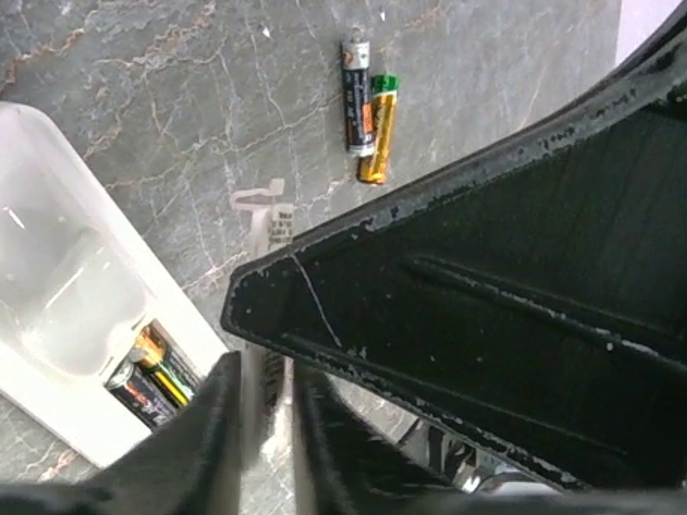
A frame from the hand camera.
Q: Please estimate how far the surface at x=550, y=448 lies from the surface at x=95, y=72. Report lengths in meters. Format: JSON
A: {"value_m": 0.130}
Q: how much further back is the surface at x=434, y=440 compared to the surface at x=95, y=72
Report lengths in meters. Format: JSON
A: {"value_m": 0.235}
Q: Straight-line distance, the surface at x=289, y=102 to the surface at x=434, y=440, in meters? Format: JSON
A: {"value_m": 0.245}
